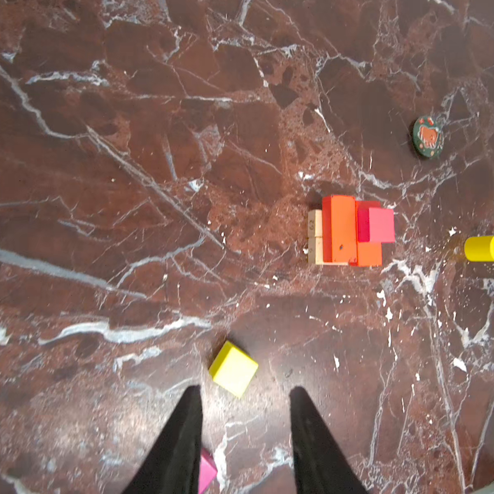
Query: Tell me, which is closer to the gripper's fingertips: the green round badge or the pink-magenta cube at 376,218?
Result: The pink-magenta cube.
Query: When the yellow cylinder is moved to the pink-magenta cube at 376,218, does it go right or left in the photo?
Result: Left.
Query: As seen in the frame, should the yellow cylinder be carried up or down to reach the green round badge?
Result: Up.
Query: gripper goes 500 mm forward, fingertips short of the yellow cylinder? Answer yes or no.
Result: No.
